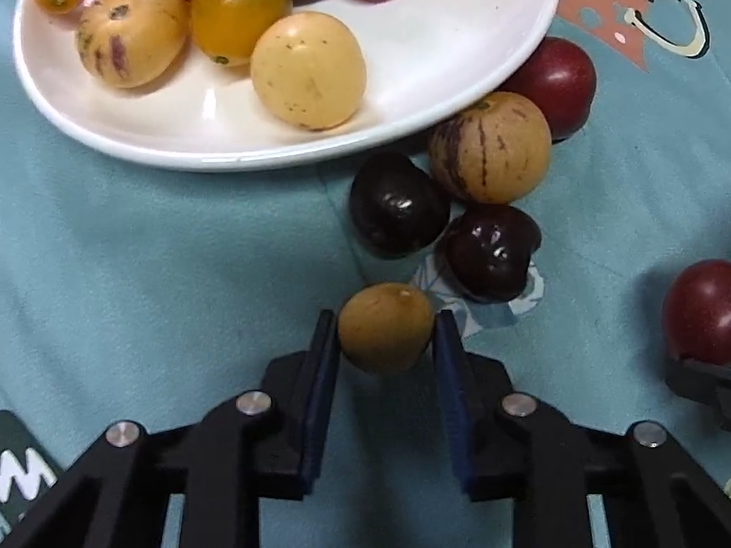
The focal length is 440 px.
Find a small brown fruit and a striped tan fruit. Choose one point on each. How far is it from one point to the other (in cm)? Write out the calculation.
Small brown fruit: pixel (384, 328), depth ≈ 11.1 cm
Striped tan fruit: pixel (491, 146), depth ≈ 12.5 cm
Difference across the image ≈ 5.9 cm
Depth difference = 12.5 − 11.1 = 1.4 cm
Distance = √(difference across the image² + depth difference²) = √(5.9² + 1.4²) = 6.1 cm
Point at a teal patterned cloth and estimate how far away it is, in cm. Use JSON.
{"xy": [99, 298], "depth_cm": 13.0}
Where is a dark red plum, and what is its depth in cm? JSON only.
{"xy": [709, 312], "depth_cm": 10.8}
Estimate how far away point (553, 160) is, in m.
0.165
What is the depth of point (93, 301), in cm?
12.9
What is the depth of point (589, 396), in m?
0.136
